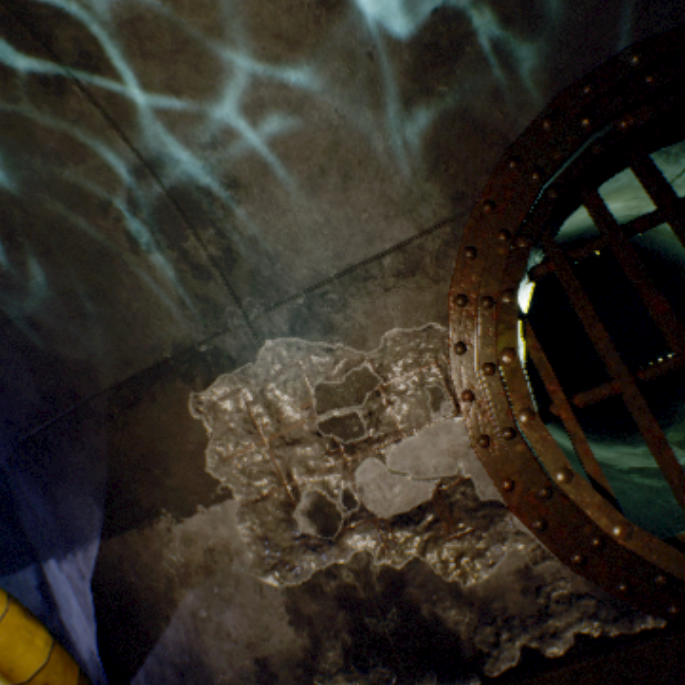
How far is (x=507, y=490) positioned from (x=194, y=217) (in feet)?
7.56

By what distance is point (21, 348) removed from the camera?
4013mm

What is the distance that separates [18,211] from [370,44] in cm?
213

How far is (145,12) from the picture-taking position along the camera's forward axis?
9.26 feet

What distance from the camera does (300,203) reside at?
3.46 meters

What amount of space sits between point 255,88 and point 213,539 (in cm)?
271

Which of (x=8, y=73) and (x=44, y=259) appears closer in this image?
(x=8, y=73)

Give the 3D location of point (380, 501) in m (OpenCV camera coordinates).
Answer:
(0.23, 0.96, 3.64)

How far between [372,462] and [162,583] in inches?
67.3

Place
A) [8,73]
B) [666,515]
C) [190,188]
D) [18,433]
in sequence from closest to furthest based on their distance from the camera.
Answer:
[8,73], [190,188], [666,515], [18,433]

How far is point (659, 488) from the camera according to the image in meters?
4.93

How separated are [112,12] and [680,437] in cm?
646

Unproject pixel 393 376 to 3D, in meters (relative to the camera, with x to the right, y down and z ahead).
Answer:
(0.30, 0.21, 3.58)

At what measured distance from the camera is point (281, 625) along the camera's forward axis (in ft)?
12.5

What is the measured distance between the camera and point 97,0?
2.74m

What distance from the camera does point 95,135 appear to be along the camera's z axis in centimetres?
320

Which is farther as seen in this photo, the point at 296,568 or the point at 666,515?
the point at 666,515

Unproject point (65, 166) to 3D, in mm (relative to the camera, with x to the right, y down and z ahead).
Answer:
(-1482, -940, 3291)

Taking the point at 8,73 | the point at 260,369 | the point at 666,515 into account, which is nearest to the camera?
the point at 8,73

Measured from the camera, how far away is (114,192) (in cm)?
341

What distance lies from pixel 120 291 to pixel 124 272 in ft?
0.43

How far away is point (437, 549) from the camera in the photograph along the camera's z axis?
3.56 m

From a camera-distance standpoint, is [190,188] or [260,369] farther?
[260,369]
